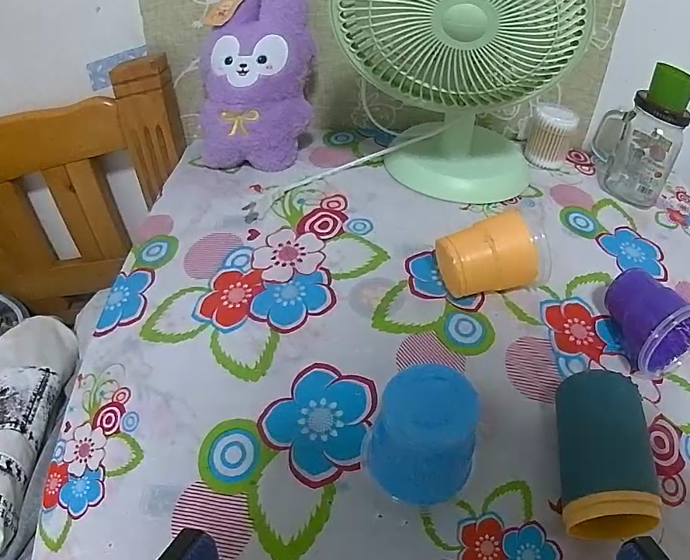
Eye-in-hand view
lens-to-blue cup located at (422, 435) distance (millimetres) ... 232
estimated depth of the green fan located at (461, 53) (millimetres) ... 363
estimated depth of the green lid located at (672, 88) (millimetres) ... 421
farther from camera (the orange cup located at (490, 251) vs the swab pot located at (553, 136)) ... swab pot
point (134, 176) depth (millimetres) ... 684
deeper of the purple plush toy located at (254, 81) and the purple cup located at (653, 319) ... purple plush toy
point-to-point distance the green lid located at (672, 88)–the purple plush toy located at (254, 81) (millimetres) ... 465
more distant: point (175, 171) or point (533, 435) ... point (175, 171)
